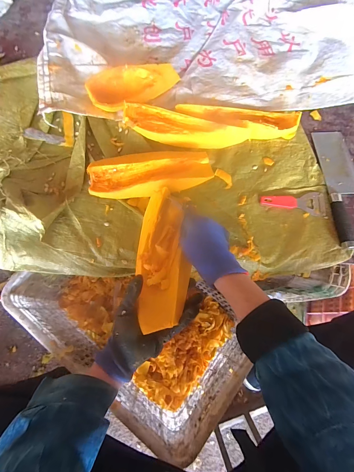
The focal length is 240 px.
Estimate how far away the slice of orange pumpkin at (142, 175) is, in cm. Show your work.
Opposite edges: (89, 182), (212, 168)
Real span: about 27.0 cm
Span in the image = sqrt((212 - 89)^2 + (182 - 168)^2) = 124 px
Distance from the camera = focal length * real span / span in the image = 240 * 27.0 / 124 = 52.3 cm
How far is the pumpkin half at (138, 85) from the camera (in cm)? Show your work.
Opposite edges: (88, 97), (175, 70)
Real span: about 22.6 cm
Span in the image = sqrt((175 - 88)^2 + (97 - 70)^2) = 91 px
Distance from the camera = focal length * real span / span in the image = 240 * 22.6 / 91 = 59.6 cm
